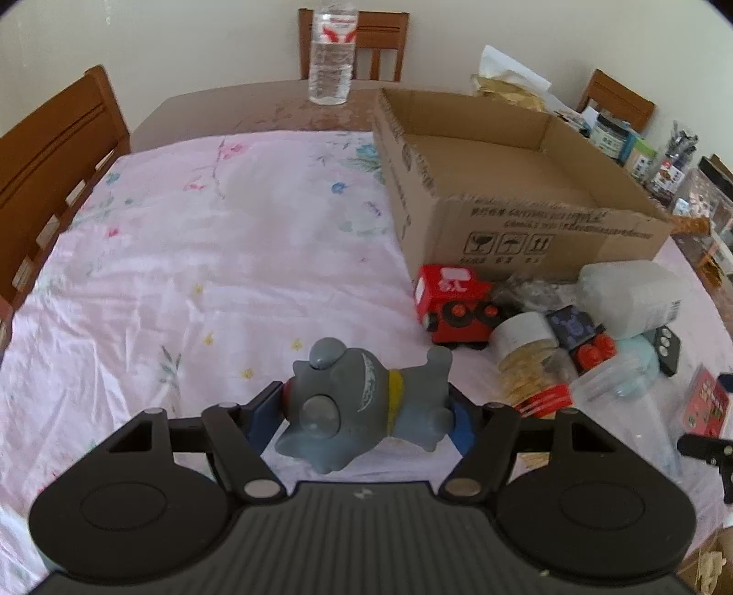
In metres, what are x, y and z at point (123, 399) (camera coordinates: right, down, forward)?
(-0.141, 0.054, 0.160)

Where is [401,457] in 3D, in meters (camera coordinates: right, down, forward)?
(0.020, 0.077, 0.163)

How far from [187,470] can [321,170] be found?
31.2 centimetres

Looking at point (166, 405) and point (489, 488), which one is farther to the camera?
point (166, 405)

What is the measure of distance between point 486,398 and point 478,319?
0.047 m

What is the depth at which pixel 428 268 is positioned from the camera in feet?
0.690

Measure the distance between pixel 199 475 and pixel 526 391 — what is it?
15.3 centimetres

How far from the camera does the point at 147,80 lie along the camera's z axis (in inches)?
35.50

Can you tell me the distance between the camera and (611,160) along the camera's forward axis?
0.273m

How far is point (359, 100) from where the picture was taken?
1.581 ft

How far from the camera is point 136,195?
0.284m

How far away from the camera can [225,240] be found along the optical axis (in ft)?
0.803

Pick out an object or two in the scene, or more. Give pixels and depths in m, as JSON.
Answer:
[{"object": "grey elephant toy", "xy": [362, 403], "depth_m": 0.118}, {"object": "cardboard box", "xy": [545, 229], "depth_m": 0.199}, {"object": "pink tablecloth", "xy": [206, 256], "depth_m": 0.232}]

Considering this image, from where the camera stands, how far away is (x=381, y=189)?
30.7 centimetres

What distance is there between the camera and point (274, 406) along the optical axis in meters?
0.123

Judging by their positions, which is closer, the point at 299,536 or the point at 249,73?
the point at 299,536

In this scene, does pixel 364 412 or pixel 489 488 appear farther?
pixel 364 412

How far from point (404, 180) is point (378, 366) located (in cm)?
15.3
